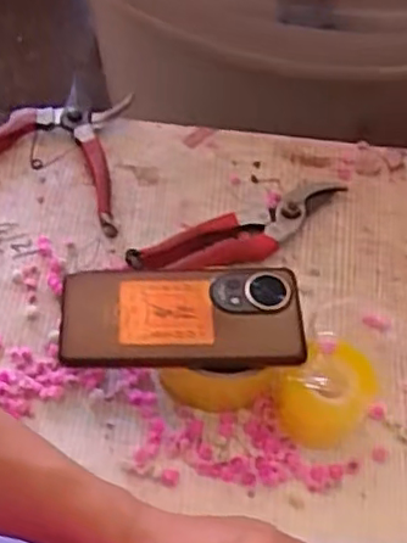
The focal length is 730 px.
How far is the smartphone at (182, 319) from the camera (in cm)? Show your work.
Edge pixels: (59, 322), (304, 323)
True span across the view ≈ 16.5 cm
Apparent span = sqrt((304 - 59)^2 + (323 - 322)^2) = 245 px
Depth = focal length * true span / apparent span = 730 * 16.5 / 245 = 49.2 cm
